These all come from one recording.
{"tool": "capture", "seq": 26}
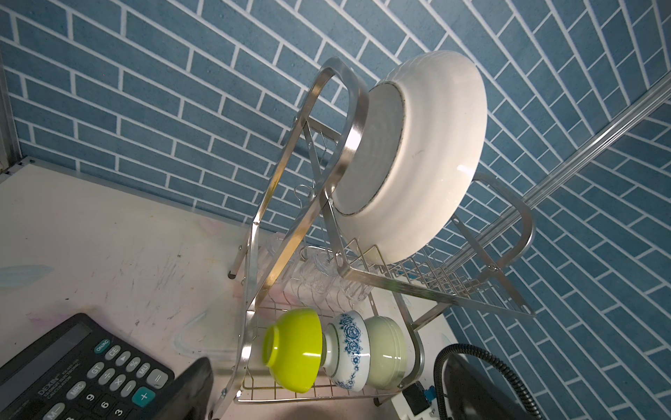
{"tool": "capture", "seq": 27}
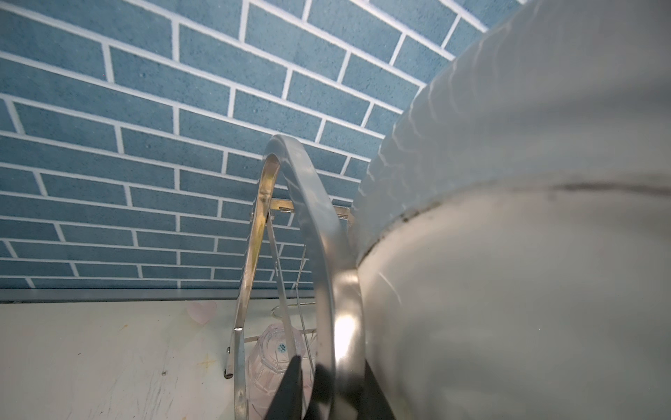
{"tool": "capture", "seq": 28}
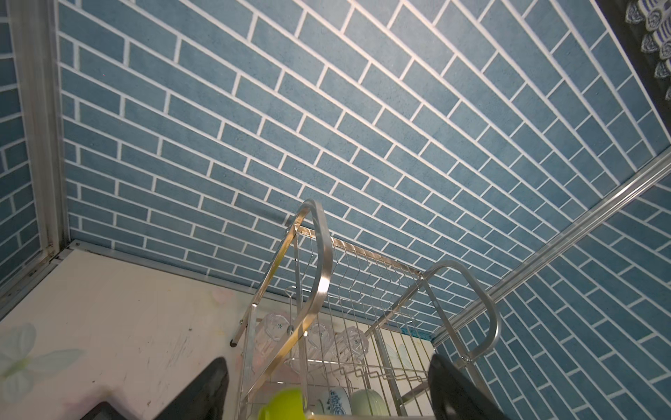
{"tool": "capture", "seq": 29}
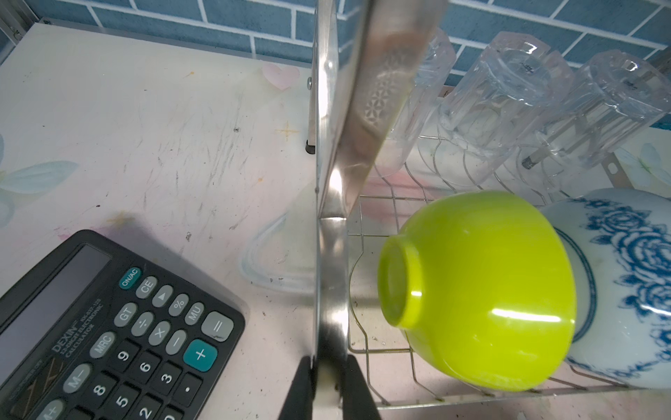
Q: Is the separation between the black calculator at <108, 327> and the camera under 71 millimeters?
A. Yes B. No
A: B. No
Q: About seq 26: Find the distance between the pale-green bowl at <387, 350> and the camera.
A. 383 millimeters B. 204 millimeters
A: A. 383 millimeters
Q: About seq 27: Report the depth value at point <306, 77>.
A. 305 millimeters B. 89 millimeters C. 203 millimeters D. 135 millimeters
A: A. 305 millimeters
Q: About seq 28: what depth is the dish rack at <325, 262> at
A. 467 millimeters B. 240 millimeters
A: B. 240 millimeters
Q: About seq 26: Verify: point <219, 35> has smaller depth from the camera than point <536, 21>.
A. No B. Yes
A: B. Yes
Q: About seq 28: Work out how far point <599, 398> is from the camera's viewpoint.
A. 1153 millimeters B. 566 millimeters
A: B. 566 millimeters
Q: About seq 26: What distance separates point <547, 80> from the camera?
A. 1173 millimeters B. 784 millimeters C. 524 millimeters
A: C. 524 millimeters
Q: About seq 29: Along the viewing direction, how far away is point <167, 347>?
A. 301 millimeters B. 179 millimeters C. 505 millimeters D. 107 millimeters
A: B. 179 millimeters
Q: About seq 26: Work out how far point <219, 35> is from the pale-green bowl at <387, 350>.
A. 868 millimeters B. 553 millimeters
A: B. 553 millimeters
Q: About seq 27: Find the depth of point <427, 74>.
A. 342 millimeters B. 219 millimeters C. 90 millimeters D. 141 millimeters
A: A. 342 millimeters
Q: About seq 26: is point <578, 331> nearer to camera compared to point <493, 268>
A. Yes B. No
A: B. No
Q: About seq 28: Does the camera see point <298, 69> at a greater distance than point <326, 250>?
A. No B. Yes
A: B. Yes
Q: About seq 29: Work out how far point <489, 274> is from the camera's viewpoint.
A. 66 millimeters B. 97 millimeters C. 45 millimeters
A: B. 97 millimeters
